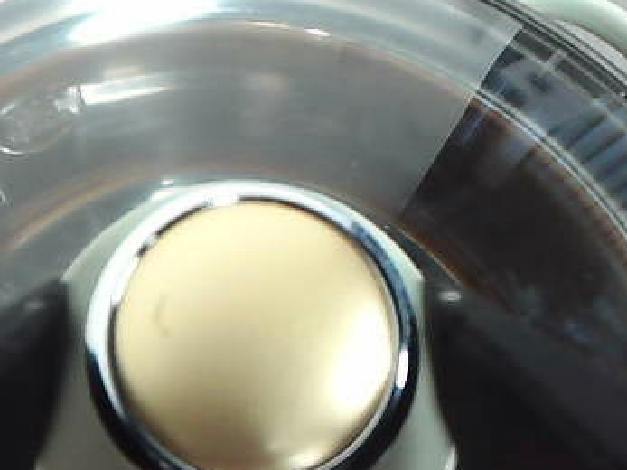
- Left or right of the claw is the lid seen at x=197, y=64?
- left
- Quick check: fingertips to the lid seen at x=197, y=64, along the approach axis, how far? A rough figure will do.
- Still 9 cm.
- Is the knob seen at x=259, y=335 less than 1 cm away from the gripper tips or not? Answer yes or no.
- No
